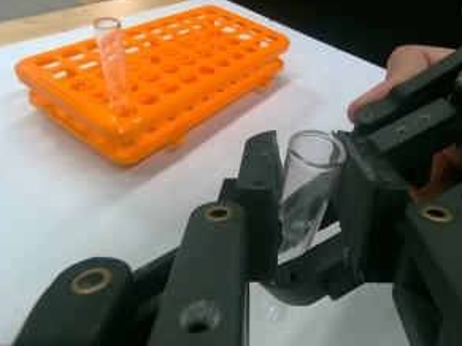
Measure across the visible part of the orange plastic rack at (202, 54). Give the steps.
True size: about 23.6 cm
Opposite edges: (53, 118), (286, 50)
Size in pixels = sqrt((286 - 53)^2 + (118 - 50)^2) = 243 px
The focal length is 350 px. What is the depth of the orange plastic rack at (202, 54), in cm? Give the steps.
Depth = focal length * true size / size in pixels = 350 * 23.6 / 243 = 34.0 cm
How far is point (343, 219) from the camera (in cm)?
9.1
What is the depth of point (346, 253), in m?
0.095
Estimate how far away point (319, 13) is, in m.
1.129
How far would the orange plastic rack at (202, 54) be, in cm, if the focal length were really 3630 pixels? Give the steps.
Depth = focal length * true size / size in pixels = 3630 * 23.6 / 243 = 352.5 cm
